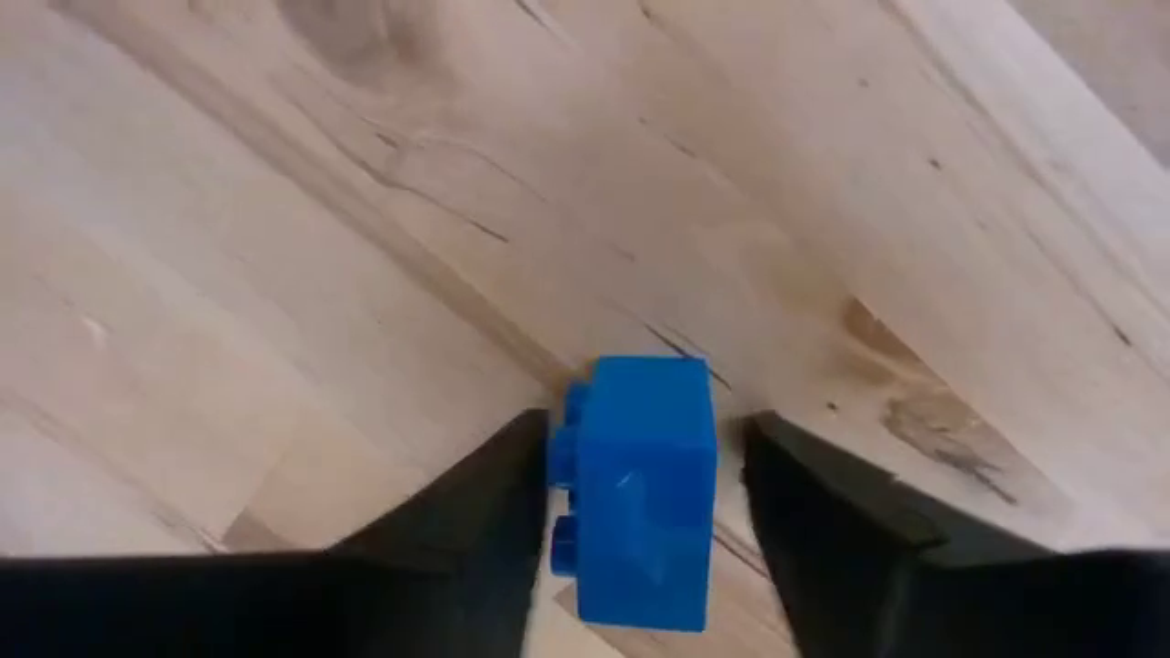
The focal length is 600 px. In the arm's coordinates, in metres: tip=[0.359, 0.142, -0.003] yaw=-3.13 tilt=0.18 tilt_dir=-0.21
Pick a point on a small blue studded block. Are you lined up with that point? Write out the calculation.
Small blue studded block: pixel (638, 485)
Going straight down, the gripper lands at: (653, 431)
Offset right in the image ≈ 0.000 m
Offset up in the image ≈ 0.003 m
Image right, in the arm's axes = (cos(yaw), sin(yaw)) = (cos(-3.13), sin(-3.13)) = (-1.000, -0.012)
Image up, in the arm's axes = (-sin(yaw), cos(yaw)) = (0.012, -1.000)
Move = offset right * image right + offset up * image up = 0.000 * (-1.000, -0.012) + 0.003 * (0.012, -1.000) = (0.000, -0.003) m
New position = tip + move = (0.359, 0.142) + (0.000, -0.003) = (0.359, 0.139) m
Length of the move = sqrt(0.000^2 + (-0.003)^2) = 0.003 m
Lined up (within 0.02 m)? 0.003 < 0.02, so yes
